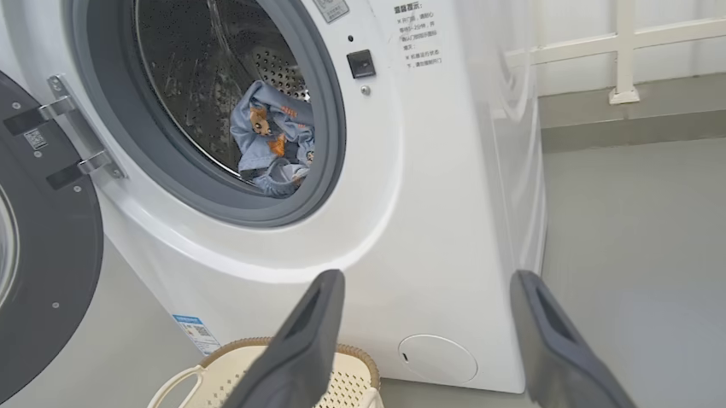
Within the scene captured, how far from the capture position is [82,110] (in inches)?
19.85

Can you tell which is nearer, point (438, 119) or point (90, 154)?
point (438, 119)

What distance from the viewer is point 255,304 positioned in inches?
22.61

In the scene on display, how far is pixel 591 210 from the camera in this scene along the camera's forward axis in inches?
29.36

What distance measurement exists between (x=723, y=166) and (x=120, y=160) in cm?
101.6

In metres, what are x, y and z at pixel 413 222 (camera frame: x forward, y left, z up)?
(0.388, -0.049, -0.018)

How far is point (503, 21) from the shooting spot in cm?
40.8

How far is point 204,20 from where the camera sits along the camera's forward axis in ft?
2.14

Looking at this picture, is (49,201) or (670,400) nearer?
(670,400)

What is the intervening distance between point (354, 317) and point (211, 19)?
49.3 centimetres

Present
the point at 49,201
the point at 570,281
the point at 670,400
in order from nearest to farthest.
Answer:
the point at 670,400
the point at 49,201
the point at 570,281

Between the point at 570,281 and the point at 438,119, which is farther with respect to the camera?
the point at 570,281

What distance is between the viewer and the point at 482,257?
377 millimetres

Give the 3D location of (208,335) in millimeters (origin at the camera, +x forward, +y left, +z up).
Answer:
(688, 241, -210)

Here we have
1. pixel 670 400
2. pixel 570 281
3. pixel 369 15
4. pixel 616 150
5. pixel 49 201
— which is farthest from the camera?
pixel 616 150

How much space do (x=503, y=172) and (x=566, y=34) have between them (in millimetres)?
712

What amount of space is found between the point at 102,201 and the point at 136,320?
435 mm

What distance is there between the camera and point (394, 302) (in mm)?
463

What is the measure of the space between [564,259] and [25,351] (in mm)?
737

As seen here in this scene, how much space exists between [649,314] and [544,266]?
0.558ft

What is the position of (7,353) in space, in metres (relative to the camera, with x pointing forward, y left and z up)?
(0.487, 0.389, -0.165)

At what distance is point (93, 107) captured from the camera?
1.646ft

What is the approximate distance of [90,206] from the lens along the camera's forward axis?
1.733 ft
